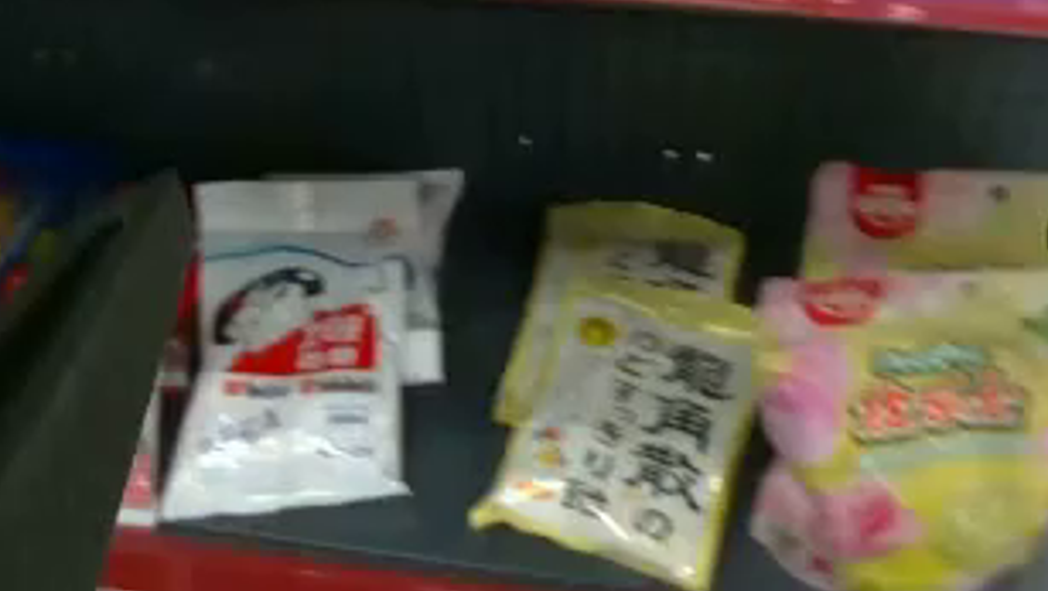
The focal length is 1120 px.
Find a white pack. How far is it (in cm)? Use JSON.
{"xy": [295, 418], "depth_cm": 65.0}
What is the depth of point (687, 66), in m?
0.715
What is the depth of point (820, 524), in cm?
56.8
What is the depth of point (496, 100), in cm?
75.7
